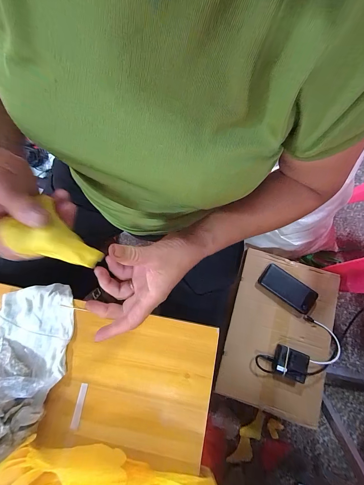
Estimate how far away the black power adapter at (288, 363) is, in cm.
60.1
